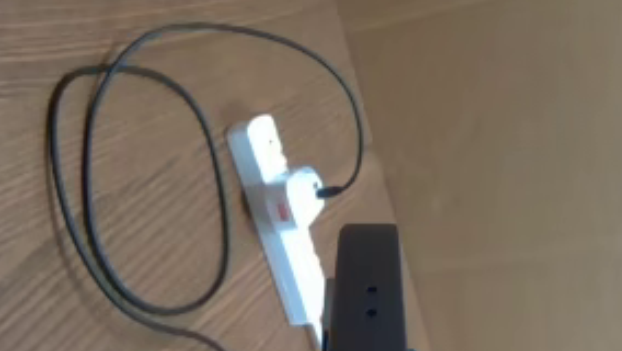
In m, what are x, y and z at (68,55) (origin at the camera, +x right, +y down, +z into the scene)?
(-0.164, -0.082, 0.498)

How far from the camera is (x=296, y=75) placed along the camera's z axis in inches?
33.27

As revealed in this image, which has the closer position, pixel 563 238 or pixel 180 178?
pixel 180 178

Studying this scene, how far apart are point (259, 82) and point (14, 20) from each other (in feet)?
1.06

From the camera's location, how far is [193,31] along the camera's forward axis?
25.55 inches

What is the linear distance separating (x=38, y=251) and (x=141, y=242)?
98 millimetres

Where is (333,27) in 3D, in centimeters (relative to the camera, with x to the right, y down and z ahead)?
(3.4, -20.8, 99.6)

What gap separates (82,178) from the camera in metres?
0.49

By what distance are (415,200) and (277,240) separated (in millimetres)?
426

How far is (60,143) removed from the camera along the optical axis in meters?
0.47

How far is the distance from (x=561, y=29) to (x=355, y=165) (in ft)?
1.08

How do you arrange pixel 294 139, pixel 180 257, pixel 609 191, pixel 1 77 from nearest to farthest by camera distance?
pixel 1 77 < pixel 180 257 < pixel 294 139 < pixel 609 191

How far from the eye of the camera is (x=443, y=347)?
1129 mm

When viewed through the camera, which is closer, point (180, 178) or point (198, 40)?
point (180, 178)

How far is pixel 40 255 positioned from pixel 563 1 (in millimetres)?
727

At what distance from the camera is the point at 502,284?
105.8cm

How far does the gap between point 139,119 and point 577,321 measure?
0.76 meters

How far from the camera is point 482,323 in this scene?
109.1 cm

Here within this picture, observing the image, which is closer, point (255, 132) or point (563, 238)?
point (255, 132)

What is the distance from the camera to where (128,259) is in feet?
1.69

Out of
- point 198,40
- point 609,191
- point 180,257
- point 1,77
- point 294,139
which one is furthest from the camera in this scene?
point 609,191

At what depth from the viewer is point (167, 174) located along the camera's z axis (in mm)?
577

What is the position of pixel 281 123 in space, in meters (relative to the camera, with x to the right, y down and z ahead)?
(-0.031, -0.057, 0.784)
